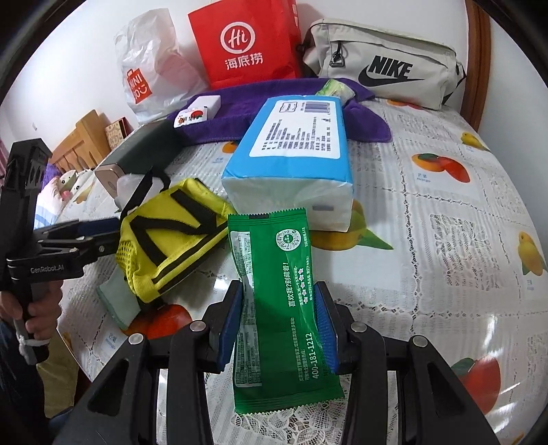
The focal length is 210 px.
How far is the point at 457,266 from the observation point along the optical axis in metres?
0.123

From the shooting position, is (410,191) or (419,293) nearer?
(419,293)

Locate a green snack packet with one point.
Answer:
[281,291]

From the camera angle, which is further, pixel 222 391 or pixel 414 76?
pixel 414 76

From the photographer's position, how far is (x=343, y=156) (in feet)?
0.428

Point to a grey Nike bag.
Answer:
(383,65)

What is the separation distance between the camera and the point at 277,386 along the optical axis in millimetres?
84

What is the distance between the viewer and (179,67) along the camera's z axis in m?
0.365

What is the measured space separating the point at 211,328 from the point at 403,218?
0.548ft

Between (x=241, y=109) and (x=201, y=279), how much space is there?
0.342 meters

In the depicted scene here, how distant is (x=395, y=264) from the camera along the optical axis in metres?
0.137

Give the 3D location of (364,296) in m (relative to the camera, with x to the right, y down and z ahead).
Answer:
(0.057, 0.042, 0.127)

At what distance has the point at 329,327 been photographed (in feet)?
0.267

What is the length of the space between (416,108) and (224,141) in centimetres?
38.1

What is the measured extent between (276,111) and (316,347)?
0.656 ft

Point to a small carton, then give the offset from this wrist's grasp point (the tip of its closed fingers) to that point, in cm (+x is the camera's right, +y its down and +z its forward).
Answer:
(197, 113), offset (-14.6, -24.9, 18.3)

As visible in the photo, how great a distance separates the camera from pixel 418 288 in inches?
4.80

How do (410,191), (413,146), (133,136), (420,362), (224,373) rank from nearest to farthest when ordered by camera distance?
(420,362) < (224,373) < (410,191) < (413,146) < (133,136)

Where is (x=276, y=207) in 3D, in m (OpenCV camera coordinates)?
(-0.002, -0.018, 0.151)

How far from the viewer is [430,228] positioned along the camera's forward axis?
0.489 ft

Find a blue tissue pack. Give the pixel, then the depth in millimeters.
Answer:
[294, 154], 137 millimeters
